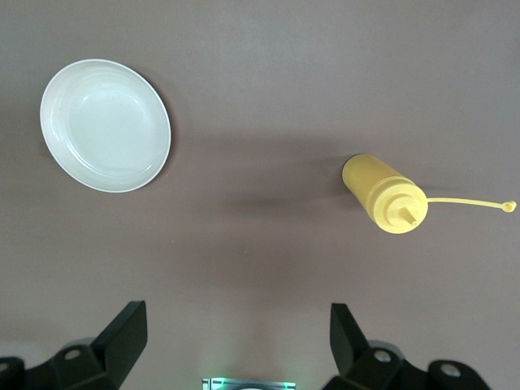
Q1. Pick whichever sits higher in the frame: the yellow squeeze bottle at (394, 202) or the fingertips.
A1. the yellow squeeze bottle at (394, 202)

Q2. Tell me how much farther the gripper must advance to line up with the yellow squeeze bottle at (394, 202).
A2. about 18.3 cm

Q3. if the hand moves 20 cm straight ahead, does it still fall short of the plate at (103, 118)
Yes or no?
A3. yes

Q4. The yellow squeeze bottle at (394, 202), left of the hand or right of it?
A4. right

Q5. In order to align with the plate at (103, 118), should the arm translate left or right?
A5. left

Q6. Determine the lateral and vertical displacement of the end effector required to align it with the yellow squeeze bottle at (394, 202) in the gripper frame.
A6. 15.7 cm to the right, then 3.2 cm up

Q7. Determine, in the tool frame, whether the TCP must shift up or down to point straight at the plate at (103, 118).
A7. up

